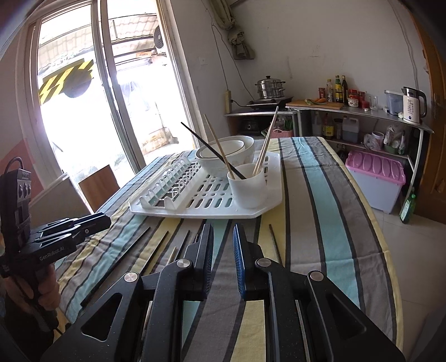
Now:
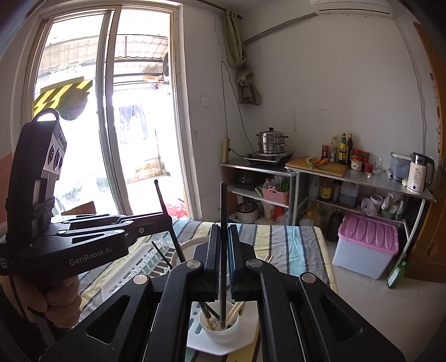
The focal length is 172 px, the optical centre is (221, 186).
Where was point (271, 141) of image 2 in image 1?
[269, 87]
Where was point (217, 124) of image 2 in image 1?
[216, 79]
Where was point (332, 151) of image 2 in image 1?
[329, 92]
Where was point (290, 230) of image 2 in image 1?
[296, 139]
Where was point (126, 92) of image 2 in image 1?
[121, 72]
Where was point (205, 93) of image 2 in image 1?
[201, 54]
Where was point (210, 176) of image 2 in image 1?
[217, 127]
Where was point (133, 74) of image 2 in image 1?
[125, 53]
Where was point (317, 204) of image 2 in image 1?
hidden
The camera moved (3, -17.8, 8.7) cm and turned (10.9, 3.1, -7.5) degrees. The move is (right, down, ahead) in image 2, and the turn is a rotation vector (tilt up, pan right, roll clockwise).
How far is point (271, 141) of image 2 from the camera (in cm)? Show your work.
Same point in image 1: (269, 87)
Lens distortion: too large to triangulate
Depth ~ 136.5 cm
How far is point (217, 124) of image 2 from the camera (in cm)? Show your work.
Same point in image 1: (216, 79)
Lens distortion: too large to triangulate
Depth ~ 149.8 cm
